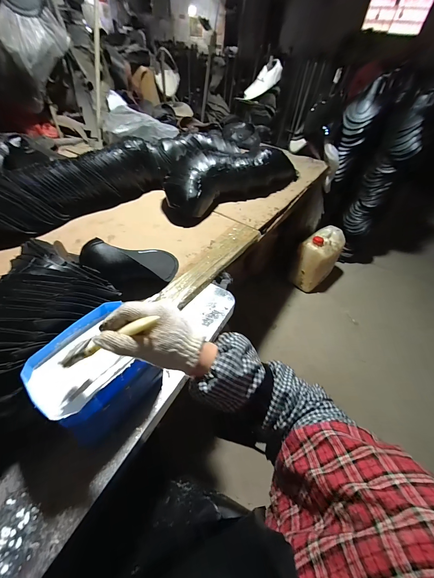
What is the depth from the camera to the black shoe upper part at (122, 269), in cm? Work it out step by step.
Edge pixels: (79, 256), (176, 274)
Physical size parallel to the image plane ≈ 26.1 cm
Apparent size = √((176 − 79)² + (274 − 256)²) = 99 px
Focal length ≈ 240 px
Depth = focal length × physical size ÷ apparent size = 240 × 26.1 ÷ 99 = 63.3 cm
